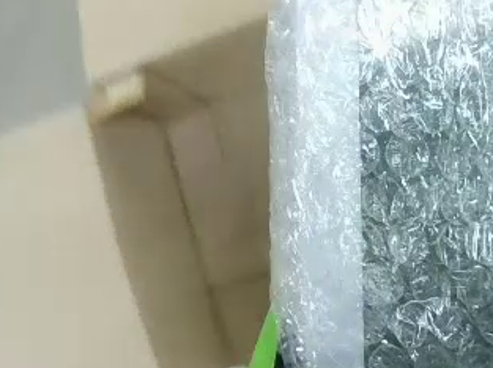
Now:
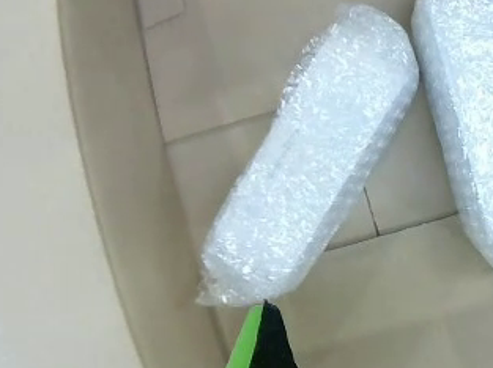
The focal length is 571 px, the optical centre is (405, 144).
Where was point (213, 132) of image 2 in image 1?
[260, 277]
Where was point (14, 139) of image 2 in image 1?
[77, 315]
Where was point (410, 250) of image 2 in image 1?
out of view
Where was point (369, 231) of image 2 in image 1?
hidden
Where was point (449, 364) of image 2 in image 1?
out of view
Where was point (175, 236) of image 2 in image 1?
out of view
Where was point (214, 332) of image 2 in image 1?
out of view
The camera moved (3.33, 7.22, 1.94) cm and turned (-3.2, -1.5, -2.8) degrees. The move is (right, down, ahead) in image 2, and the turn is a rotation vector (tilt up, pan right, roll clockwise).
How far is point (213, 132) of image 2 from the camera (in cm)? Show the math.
In image 1: (260, 277)
Lens distortion: too large to triangulate
Estimated depth ≈ 36.0 cm
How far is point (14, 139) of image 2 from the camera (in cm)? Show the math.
In image 1: (77, 315)
Lens distortion: too large to triangulate
Estimated depth ≈ 25.5 cm
